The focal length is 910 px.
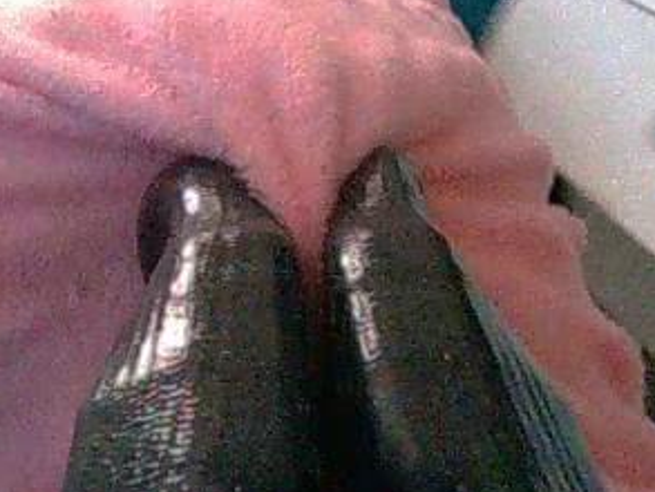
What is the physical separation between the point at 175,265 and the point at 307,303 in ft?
0.041

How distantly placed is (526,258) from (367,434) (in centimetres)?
7.3

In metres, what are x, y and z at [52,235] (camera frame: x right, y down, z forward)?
(-0.032, -0.001, 0.105)

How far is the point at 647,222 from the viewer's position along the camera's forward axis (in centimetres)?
42.3

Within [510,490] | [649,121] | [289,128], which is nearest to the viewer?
[510,490]

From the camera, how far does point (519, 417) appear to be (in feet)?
0.215

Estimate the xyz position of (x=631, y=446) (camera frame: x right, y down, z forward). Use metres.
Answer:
(0.039, 0.025, 0.129)

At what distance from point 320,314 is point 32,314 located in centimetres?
4.1

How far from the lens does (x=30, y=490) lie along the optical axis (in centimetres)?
9.6

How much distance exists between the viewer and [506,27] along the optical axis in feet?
1.618

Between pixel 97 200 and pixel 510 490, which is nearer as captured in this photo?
pixel 510 490

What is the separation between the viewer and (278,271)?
0.074 meters

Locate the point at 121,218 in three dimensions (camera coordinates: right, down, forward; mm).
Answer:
(-24, -3, 106)

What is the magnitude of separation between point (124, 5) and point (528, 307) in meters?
0.067

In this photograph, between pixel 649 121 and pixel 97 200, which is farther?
pixel 649 121

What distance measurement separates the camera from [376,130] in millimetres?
96

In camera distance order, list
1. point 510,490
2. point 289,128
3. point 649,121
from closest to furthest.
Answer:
point 510,490, point 289,128, point 649,121

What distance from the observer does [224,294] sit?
70mm

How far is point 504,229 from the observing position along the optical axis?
13.1 centimetres

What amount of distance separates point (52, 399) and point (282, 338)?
0.043m

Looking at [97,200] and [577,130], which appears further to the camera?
[577,130]

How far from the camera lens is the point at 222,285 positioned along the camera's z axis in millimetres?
71
